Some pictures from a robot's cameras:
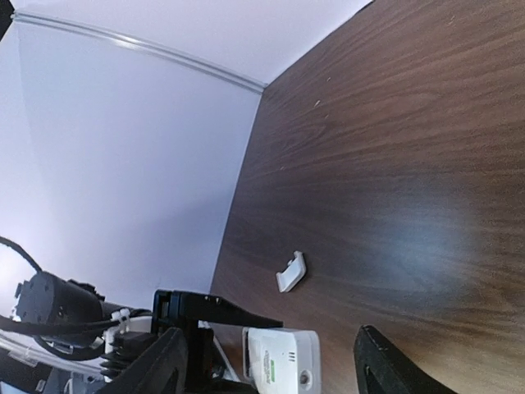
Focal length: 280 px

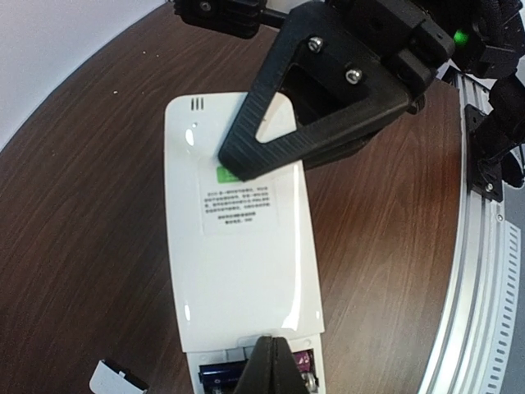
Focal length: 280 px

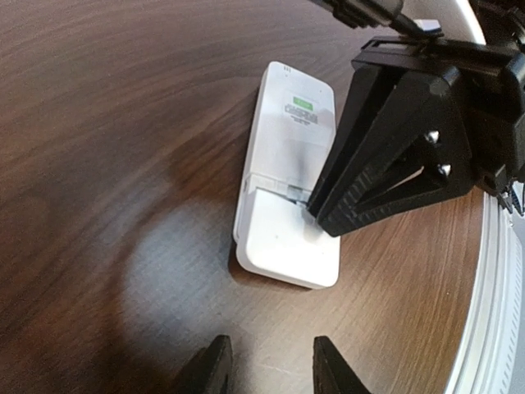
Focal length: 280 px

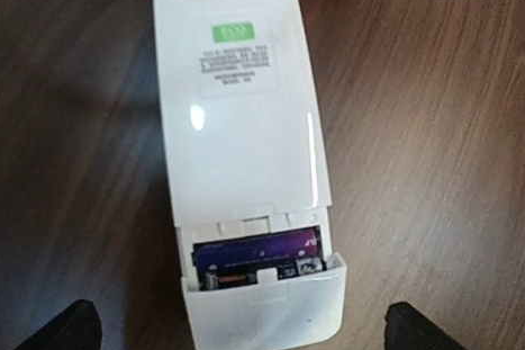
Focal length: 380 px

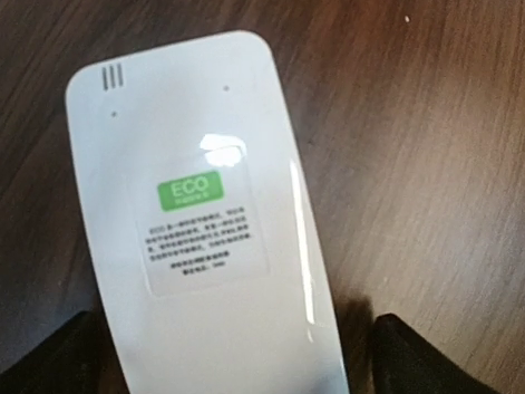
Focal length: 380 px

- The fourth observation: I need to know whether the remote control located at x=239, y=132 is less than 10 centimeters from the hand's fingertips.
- Yes.
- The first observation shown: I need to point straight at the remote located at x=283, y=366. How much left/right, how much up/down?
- 0.8 centimeters right; 6.1 centimeters down.
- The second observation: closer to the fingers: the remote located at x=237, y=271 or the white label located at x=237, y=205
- The remote.
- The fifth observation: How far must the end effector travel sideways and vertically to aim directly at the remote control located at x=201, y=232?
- 0.8 centimeters left; 3.4 centimeters up.
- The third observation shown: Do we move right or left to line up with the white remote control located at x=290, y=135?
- Right.
